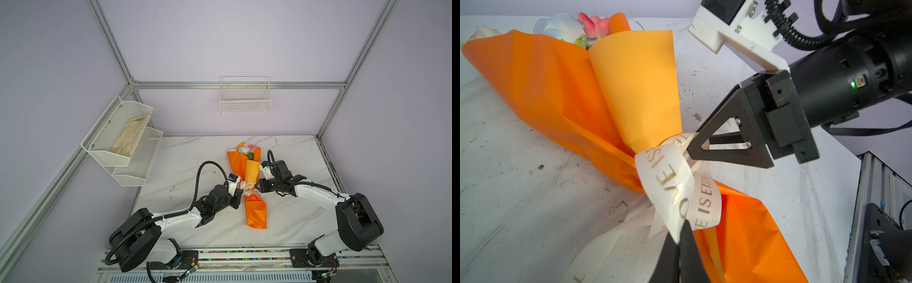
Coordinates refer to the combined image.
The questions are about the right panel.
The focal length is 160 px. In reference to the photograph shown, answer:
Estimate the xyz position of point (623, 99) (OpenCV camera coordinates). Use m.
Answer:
(-0.063, -0.040, 0.171)

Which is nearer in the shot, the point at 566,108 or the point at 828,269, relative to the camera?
the point at 566,108

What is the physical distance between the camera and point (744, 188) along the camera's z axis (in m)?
0.269

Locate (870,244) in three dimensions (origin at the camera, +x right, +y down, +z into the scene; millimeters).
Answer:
(323, 169, 272)

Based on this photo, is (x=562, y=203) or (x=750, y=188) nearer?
(x=562, y=203)

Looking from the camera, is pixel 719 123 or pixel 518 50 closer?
pixel 719 123

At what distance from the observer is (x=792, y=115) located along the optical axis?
0.109 meters

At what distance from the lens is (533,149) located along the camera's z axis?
0.204 meters

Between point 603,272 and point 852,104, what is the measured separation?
0.845 feet

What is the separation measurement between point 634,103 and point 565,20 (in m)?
0.194

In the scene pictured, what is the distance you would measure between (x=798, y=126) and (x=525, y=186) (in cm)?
27.4

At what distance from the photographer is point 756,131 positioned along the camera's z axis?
0.128 meters

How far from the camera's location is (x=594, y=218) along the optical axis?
183mm

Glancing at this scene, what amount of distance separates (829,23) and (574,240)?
0.952 ft

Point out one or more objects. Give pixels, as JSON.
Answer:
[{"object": "cream ribbon", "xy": [668, 176]}]

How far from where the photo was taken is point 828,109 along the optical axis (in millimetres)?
120

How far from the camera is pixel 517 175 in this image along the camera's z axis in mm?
184

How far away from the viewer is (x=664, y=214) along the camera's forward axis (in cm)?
8.1
